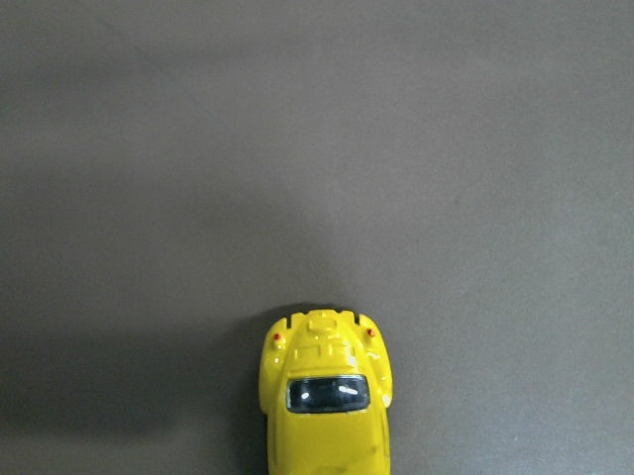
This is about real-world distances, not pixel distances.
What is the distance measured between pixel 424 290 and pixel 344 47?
0.096m

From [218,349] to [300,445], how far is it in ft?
0.167

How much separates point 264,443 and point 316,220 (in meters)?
0.091

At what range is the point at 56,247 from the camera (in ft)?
0.563

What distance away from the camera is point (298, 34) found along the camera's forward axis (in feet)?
0.549

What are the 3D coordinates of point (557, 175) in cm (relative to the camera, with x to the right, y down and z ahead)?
(9.1, -2.3, 17.5)

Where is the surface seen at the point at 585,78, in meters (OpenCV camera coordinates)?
(0.101, -0.059, 0.172)

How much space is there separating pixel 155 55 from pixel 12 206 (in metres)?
0.077

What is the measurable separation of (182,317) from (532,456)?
15.1 cm

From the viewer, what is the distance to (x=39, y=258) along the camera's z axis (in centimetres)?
17.2

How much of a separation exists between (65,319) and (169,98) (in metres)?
0.092

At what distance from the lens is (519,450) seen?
0.605 feet

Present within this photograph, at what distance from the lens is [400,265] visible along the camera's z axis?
0.176 m

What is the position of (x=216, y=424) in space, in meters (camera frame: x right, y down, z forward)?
(-0.040, 0.074, 0.180)

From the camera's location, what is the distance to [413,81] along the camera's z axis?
170 mm

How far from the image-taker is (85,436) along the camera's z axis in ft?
0.586

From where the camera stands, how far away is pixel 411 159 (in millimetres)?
173

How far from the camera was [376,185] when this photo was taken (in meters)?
0.173
